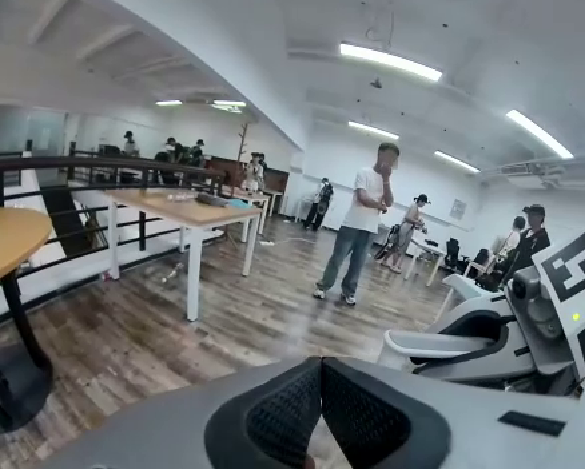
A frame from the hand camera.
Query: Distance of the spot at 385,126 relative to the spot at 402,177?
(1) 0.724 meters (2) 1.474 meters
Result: 2
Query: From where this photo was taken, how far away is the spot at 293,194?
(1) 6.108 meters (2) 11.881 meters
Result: 1
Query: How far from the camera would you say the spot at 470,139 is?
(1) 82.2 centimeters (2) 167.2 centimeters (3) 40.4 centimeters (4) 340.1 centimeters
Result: 4
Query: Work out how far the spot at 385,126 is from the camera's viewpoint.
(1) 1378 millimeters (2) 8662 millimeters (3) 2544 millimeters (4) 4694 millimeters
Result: 4
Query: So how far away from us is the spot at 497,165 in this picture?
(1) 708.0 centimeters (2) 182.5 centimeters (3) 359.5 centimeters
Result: 3
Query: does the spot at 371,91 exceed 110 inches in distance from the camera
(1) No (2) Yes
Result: 2
